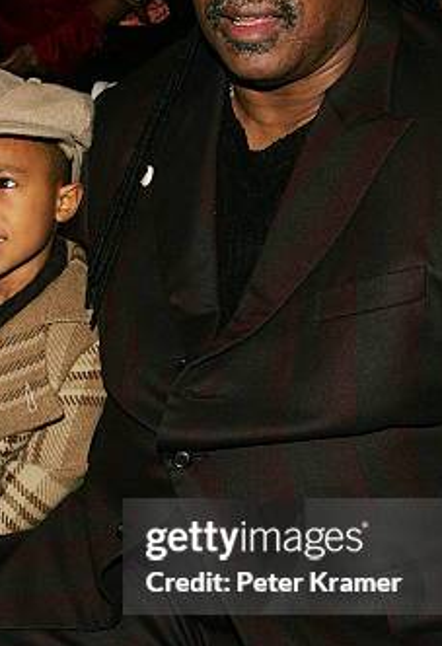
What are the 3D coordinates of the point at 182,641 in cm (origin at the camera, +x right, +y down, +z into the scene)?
(-6, 45, 238)

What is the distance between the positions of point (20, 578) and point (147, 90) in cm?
78

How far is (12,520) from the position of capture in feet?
8.27

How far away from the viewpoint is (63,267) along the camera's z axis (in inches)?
104

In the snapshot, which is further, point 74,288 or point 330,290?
point 74,288

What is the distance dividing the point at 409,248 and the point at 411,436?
0.84 feet

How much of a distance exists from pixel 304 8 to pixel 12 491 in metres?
0.84

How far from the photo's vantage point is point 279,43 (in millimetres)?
2295

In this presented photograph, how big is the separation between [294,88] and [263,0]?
16 cm

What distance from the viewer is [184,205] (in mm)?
2420

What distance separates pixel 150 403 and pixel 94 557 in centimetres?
25

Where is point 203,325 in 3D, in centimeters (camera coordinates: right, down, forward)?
(-2, 0, 233)

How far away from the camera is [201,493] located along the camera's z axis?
2290 millimetres

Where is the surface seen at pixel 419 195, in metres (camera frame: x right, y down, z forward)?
(0.26, -0.17, 2.19)

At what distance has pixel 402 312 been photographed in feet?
7.13

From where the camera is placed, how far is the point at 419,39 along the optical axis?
7.88 ft

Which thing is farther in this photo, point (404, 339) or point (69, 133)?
point (69, 133)

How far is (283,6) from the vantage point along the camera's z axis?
90.2 inches

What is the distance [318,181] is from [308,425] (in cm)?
33

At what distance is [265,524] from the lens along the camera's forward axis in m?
2.29
